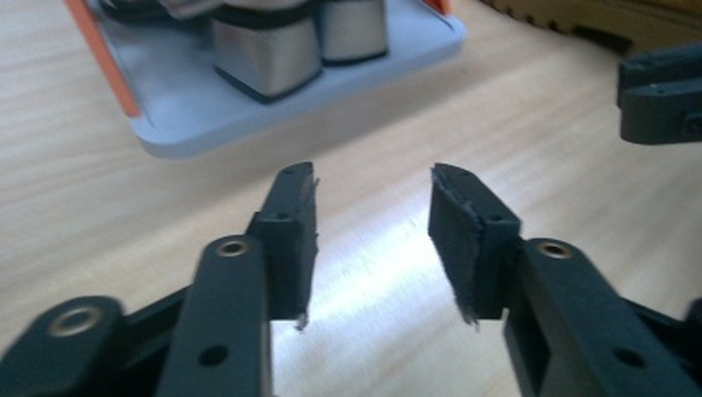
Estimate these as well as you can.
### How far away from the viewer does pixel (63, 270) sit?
about 15.8 cm

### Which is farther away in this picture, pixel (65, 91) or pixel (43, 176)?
pixel (65, 91)

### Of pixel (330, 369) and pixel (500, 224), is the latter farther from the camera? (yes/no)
no

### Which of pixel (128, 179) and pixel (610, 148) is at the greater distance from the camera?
pixel (610, 148)

